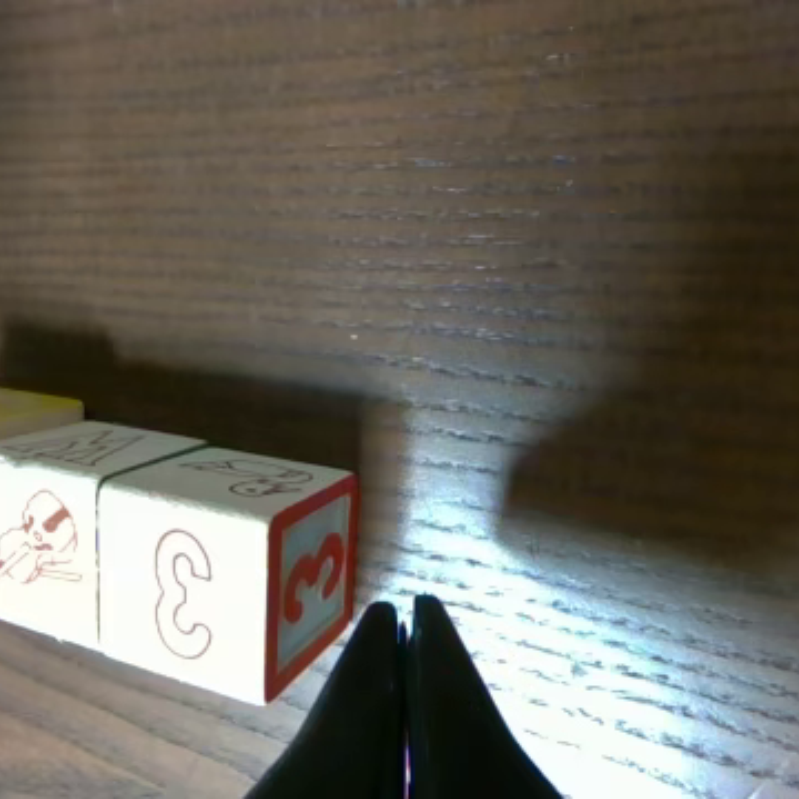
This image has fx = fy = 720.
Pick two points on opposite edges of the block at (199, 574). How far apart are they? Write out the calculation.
Real span ≈ 4.0 cm
Edge pixels: (102, 571), (353, 580)
Apparent span = sqrt((353 - 102)^2 + (580 - 571)^2) = 251 px
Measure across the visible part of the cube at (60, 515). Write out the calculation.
Real span ≈ 3.8 cm
Edge pixels: (24, 624), (91, 422)
Apparent span = sqrt((91 - 24)^2 + (624 - 422)^2) = 213 px
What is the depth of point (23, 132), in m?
0.143
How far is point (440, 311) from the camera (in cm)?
11.5
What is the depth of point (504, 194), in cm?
10.9
